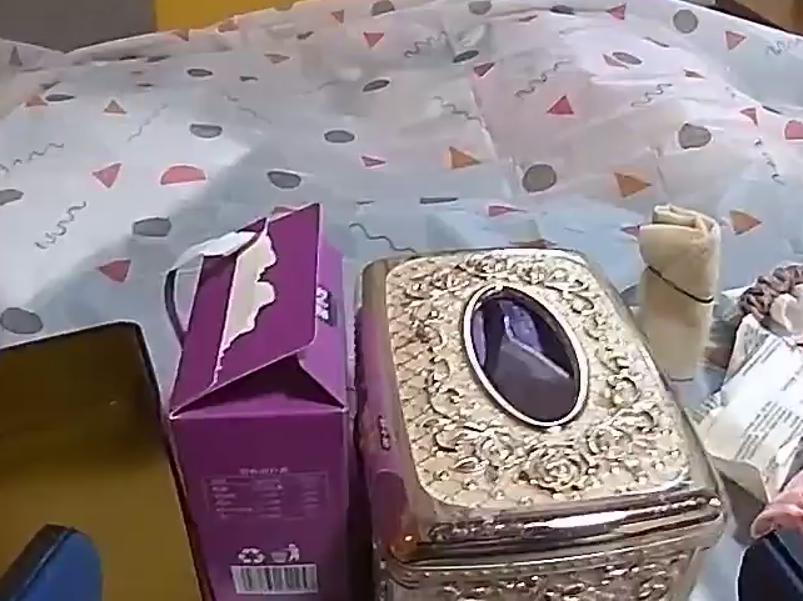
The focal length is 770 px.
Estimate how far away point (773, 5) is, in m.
1.19
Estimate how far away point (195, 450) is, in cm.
25.1
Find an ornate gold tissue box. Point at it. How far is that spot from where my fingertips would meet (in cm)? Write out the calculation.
Where the fingertips would meet: pixel (417, 505), depth: about 13.1 cm
Ornate gold tissue box: pixel (545, 500), depth: about 23.8 cm
Ahead = object depth - fingertip depth = 23.8 - 13.1 = 10.7 cm
Right of the fingertips: about 4.1 cm
Down from the fingertips: about 2.8 cm
Straight-line distance = sqrt(ahead^2 + right^2 + down^2) = sqrt(10.7^2 + 4.1^2 + 2.8^2) = 11.8 cm
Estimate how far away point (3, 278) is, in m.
0.49
